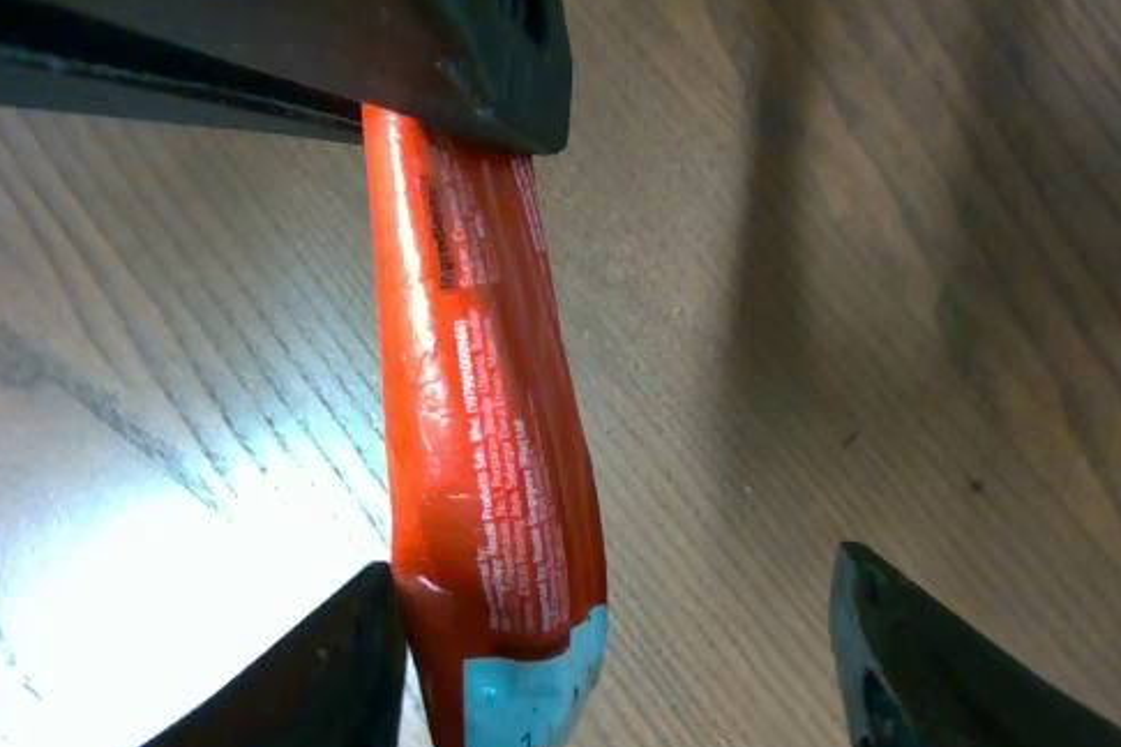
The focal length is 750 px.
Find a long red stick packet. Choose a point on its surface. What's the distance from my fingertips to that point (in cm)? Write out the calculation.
Where the fingertips would meet: pixel (598, 619), depth ~ 9.5 cm
Long red stick packet: pixel (497, 517), depth ~ 8.0 cm
Ahead = object depth - fingertip depth = 8.0 - 9.5 = -1.5 cm
Right of the fingertips ~ -1.1 cm
Down from the fingertips ~ -1.6 cm
Distance = sqrt(ahead**2 + right**2 + down**2) = sqrt((-1.5)**2 + (-1.1)**2 + (-1.6)**2) = 2.5 cm
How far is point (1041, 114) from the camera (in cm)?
21.0
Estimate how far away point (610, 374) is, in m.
0.208
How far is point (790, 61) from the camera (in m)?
0.209
